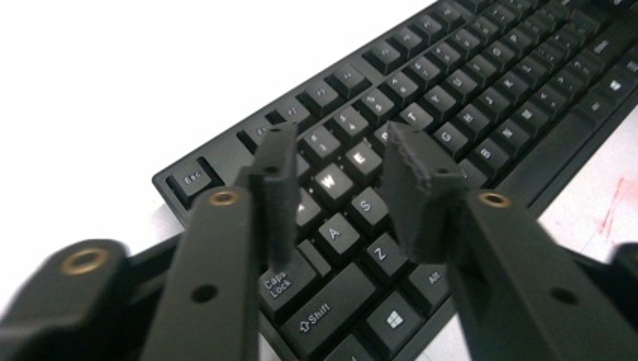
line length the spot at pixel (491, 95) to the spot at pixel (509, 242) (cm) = 14
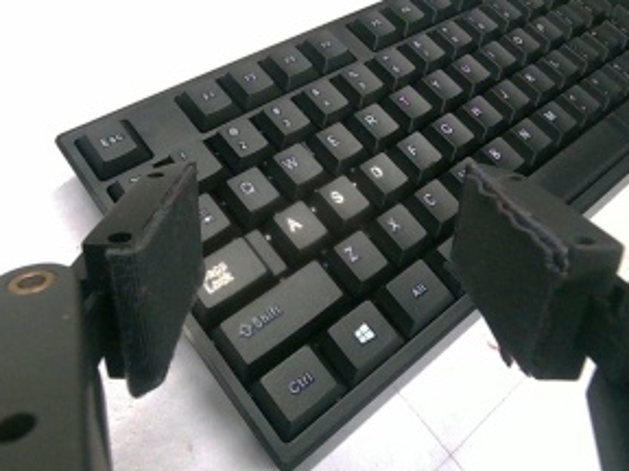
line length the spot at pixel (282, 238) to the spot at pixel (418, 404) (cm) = 7
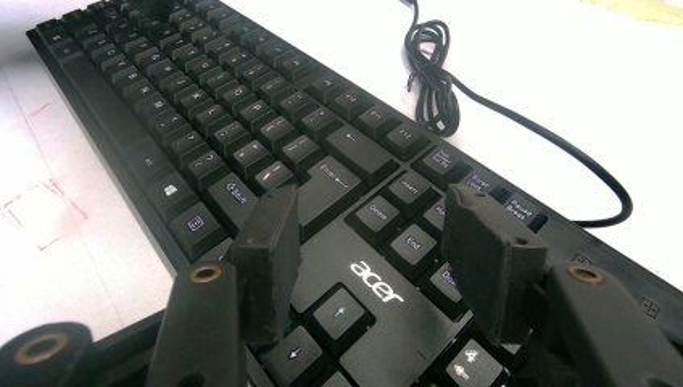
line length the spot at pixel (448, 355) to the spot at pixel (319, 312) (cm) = 4
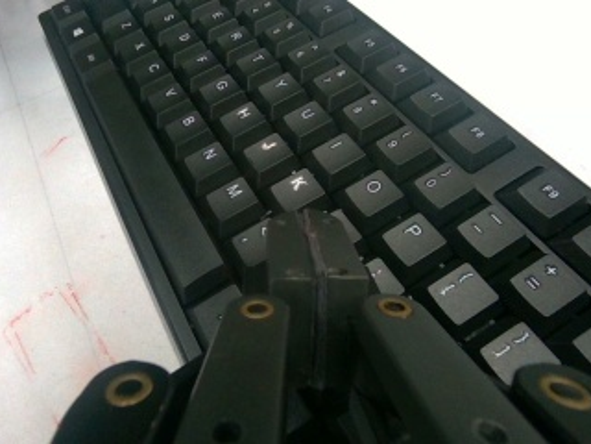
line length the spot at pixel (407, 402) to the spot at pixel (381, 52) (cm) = 14
